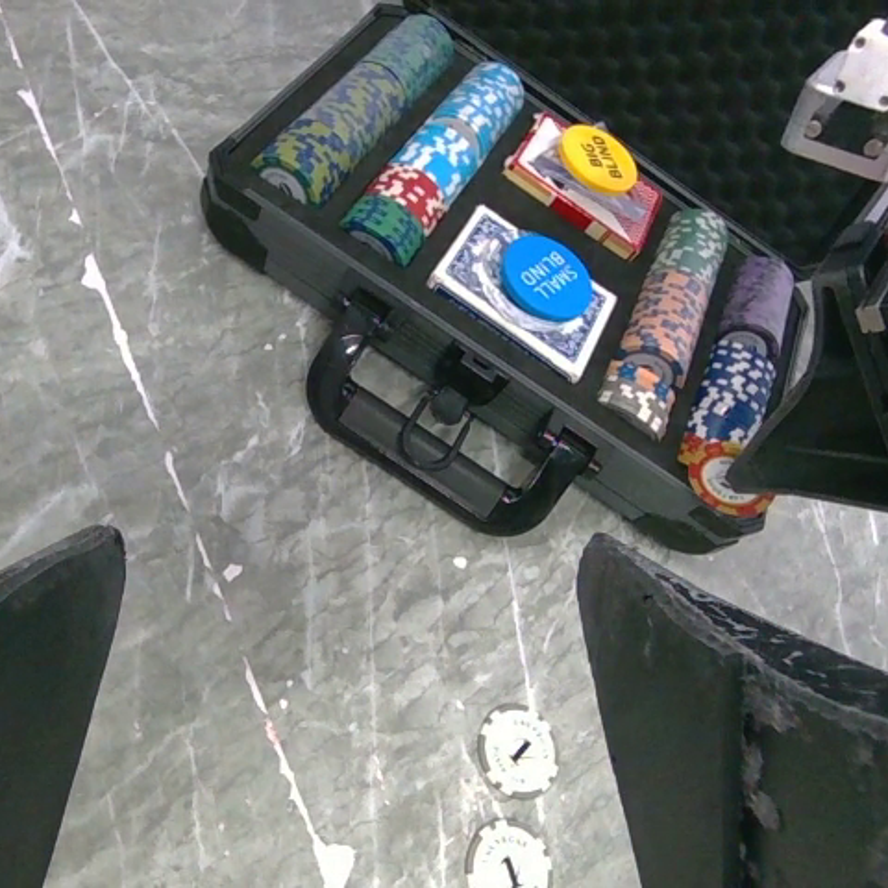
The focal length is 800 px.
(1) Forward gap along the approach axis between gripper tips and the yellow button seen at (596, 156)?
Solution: Around 336 millimeters forward.
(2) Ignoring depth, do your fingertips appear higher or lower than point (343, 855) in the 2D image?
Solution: The fingertips are higher in the 2D image.
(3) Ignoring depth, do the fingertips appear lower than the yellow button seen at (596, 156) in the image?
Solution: Yes.
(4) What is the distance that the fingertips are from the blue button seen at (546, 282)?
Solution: It measures 278 millimeters.
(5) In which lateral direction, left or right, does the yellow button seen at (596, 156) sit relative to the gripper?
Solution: For the yellow button seen at (596, 156), it's right.
